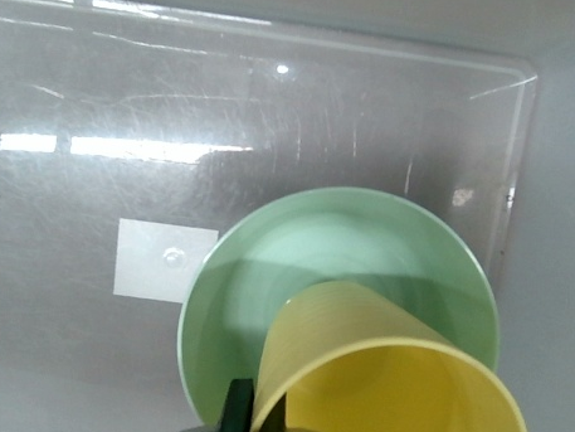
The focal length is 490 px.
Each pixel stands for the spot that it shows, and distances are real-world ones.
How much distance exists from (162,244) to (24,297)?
68mm

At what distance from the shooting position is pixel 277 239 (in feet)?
0.71

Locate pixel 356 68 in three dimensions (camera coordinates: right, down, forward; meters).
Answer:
(0.030, -0.063, 0.213)

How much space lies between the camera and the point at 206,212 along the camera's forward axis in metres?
0.22

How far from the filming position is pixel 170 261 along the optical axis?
21.9 centimetres

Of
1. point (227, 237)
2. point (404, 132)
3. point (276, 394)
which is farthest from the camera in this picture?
point (404, 132)

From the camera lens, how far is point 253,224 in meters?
0.20

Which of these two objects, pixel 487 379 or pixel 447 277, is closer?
pixel 487 379

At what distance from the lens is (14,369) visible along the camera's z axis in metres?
0.22

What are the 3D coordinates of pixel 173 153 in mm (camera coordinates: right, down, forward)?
(-50, -27, 216)

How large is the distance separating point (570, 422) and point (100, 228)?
239 mm

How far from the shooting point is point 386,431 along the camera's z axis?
0.604 feet

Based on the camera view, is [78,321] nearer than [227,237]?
No

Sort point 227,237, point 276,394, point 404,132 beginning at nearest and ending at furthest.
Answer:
point 276,394, point 227,237, point 404,132

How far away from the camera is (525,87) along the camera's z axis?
21.6cm

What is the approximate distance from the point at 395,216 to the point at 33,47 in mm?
169

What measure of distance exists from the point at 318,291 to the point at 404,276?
4.0 cm

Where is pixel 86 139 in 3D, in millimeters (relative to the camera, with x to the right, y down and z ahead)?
(-88, -33, 214)

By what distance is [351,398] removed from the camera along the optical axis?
0.20 m

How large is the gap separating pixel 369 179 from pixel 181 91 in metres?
0.09

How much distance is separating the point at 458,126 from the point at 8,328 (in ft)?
0.73

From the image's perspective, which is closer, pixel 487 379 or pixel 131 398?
pixel 487 379

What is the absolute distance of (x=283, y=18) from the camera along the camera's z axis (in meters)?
0.21
